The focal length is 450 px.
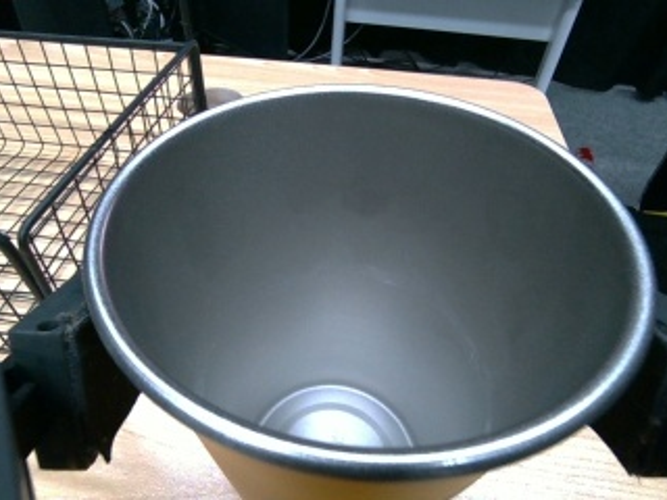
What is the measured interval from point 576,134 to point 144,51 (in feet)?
5.038

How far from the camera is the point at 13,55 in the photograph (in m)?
0.380

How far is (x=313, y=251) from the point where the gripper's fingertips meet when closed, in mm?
9

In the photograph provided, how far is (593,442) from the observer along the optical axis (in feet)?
0.542

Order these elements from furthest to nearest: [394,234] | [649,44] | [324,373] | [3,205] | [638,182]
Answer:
[649,44]
[638,182]
[3,205]
[324,373]
[394,234]

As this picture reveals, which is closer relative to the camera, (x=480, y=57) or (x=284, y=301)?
(x=284, y=301)

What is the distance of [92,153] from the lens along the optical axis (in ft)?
0.467

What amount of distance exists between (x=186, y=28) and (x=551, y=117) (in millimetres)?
1604

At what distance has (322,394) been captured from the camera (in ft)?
0.438

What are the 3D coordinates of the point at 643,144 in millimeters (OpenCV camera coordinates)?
(999, -341, 1525)

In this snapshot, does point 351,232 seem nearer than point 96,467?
Yes

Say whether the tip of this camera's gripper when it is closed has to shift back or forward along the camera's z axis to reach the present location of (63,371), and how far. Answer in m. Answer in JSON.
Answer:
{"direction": "back", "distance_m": 0.050}

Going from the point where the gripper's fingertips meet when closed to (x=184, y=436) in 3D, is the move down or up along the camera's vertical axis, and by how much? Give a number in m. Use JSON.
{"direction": "down", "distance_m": 0.059}

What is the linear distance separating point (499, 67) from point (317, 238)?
6.914 feet

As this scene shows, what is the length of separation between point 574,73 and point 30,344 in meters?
2.144

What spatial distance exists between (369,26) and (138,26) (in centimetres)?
95.5

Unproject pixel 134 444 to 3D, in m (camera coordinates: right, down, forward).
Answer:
(-0.070, 0.068, 0.153)

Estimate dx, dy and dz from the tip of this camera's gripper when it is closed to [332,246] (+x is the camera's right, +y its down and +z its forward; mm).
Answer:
(-2, -7, 3)

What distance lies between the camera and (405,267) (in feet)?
0.372

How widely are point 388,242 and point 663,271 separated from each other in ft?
4.010

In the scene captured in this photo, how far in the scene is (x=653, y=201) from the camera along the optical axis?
3.761ft

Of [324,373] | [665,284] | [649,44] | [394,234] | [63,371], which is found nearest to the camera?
[63,371]

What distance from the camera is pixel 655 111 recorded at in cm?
169.7

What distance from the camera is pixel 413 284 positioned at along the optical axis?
0.373ft

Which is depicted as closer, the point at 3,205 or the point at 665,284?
the point at 3,205

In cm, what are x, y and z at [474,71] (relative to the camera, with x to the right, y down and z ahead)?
(57.2, -72.9, 188.6)

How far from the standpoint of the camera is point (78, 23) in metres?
1.347
